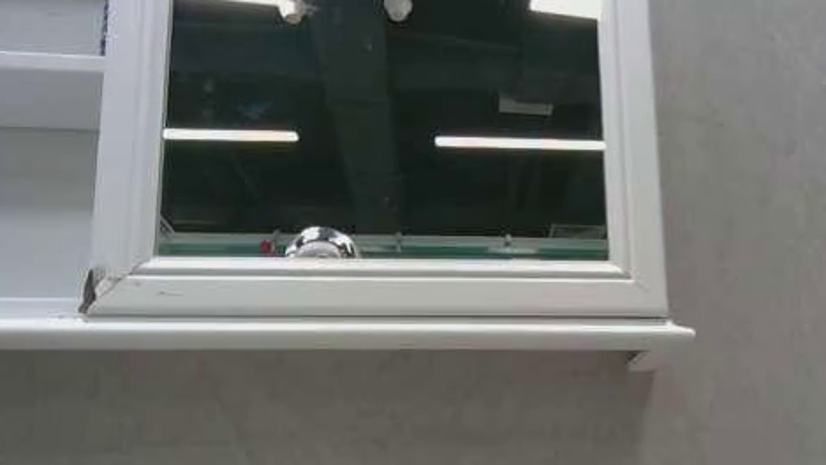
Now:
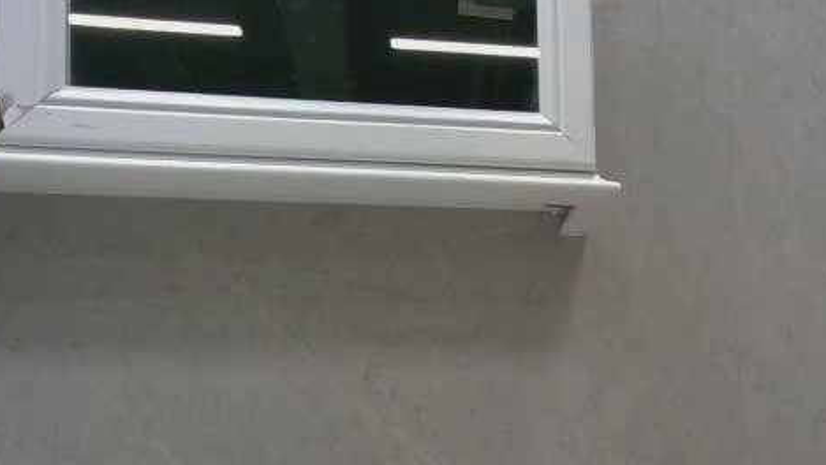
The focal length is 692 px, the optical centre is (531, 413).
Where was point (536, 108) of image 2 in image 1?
[606, 255]
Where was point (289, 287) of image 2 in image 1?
[357, 432]
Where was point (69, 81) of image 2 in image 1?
[157, 252]
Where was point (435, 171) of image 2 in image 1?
[507, 324]
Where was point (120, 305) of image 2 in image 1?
[191, 454]
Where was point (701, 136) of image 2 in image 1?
[767, 265]
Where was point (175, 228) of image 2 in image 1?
[246, 375]
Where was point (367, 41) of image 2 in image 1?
[438, 197]
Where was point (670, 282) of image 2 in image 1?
[741, 415]
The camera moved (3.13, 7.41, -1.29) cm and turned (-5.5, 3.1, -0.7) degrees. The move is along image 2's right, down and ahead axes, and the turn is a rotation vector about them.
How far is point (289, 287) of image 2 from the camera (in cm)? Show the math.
Match in image 1: (357, 432)
Lens distortion: small
Corrected for the turn = (357, 432) rotated by (5.5, -3.1, 0.7) degrees = (316, 363)
Shift in y = 363 - 287 = 76 px
Pixels from centre = 363 - 413 = -50 px
Depth = (focal length × move down - pixels from centre × move ahead) / shift = (692 × 7.41 - (-50) × (-1.29)) / 76 = (5127.72 - 64.5) / 76 = 5063.22 / 76 = 66.6 cm
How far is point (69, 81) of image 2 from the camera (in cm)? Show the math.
Match in image 1: (157, 252)
Lens distortion: small
Corrected for the turn = (157, 252) rotated by (5.5, -3.1, 0.7) degrees = (98, 169)
Shift in y = 169 - 81 = 88 px
Pixels from centre = 169 - 413 = -244 px
Depth = (focal length × move down - pixels from centre × move ahead) / shift = (692 × 7.41 - (-244) × (-1.29)) / 88 = (5127.72 - 314.76) / 88 = 4812.96 / 88 = 54.7 cm
